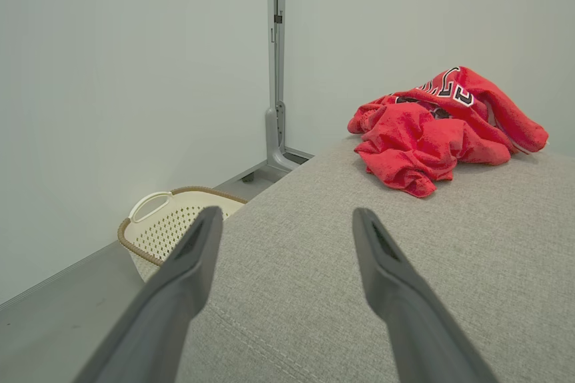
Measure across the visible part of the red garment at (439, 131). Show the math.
Actual size ≈ 19.2 cm
Edge pixels: (365, 162), (512, 102)
Size in pixels = √((512 − 365)² + (162 − 102)²) = 159 px
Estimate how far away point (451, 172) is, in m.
0.347
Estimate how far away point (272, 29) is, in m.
0.901
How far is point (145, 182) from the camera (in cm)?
71.9
